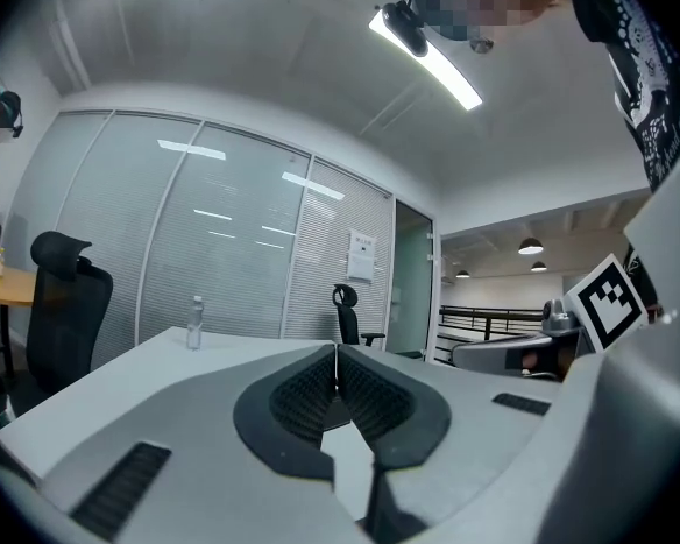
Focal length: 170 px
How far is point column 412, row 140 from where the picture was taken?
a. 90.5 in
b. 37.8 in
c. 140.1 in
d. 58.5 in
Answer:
a.
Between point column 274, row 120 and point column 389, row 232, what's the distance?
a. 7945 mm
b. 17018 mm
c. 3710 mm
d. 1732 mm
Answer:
d.
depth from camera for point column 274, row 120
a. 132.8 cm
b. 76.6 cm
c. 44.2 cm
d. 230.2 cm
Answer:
a.
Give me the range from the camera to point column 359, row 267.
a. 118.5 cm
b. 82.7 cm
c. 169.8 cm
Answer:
c.
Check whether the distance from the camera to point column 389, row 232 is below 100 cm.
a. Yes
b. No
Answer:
b.
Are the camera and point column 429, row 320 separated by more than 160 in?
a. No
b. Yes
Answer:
a.
